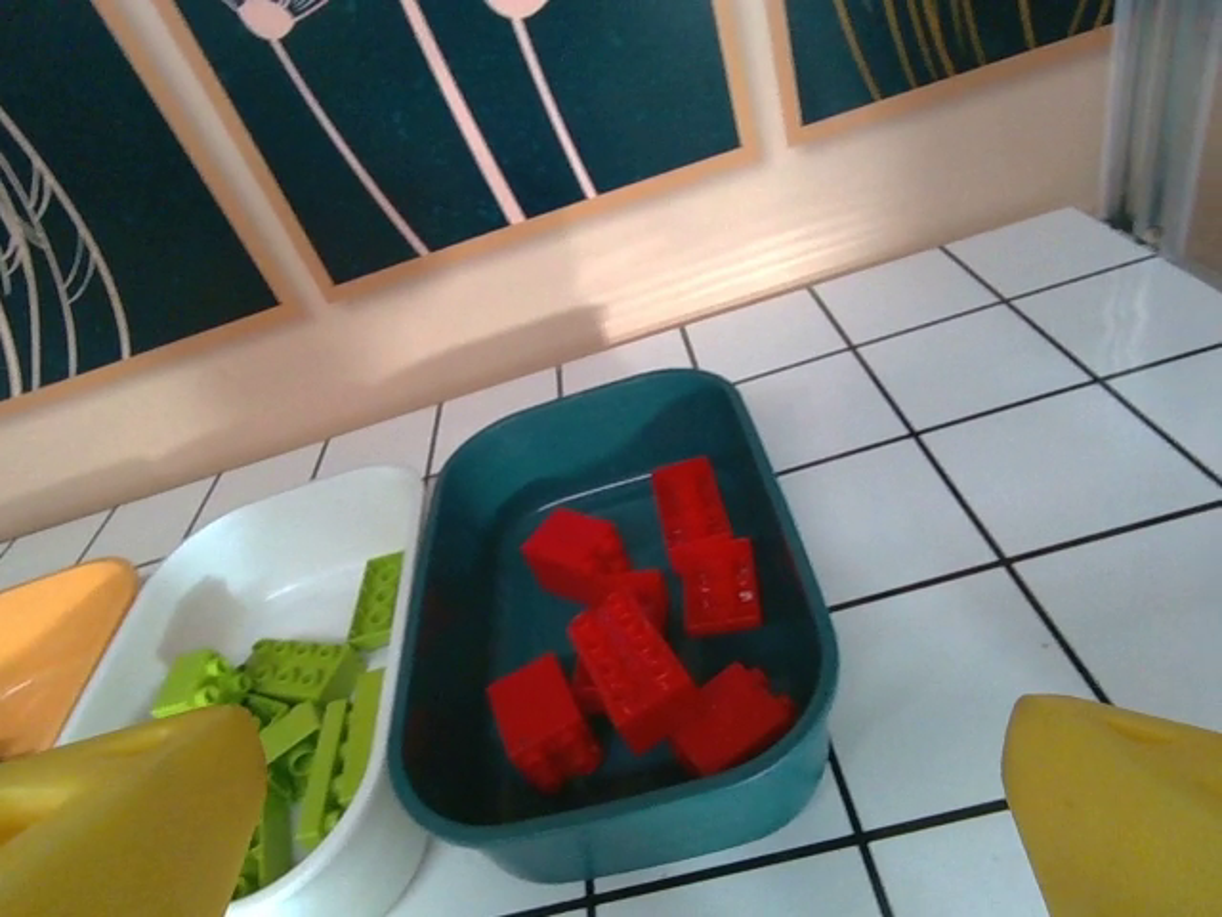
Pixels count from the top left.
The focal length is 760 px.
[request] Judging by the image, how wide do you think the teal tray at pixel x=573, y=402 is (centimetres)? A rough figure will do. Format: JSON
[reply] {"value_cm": 16}
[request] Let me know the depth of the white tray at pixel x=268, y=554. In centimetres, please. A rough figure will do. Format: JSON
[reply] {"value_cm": 45}
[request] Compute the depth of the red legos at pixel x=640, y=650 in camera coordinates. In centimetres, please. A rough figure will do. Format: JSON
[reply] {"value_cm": 29}
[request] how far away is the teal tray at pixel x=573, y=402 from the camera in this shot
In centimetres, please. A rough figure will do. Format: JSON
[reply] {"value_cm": 42}
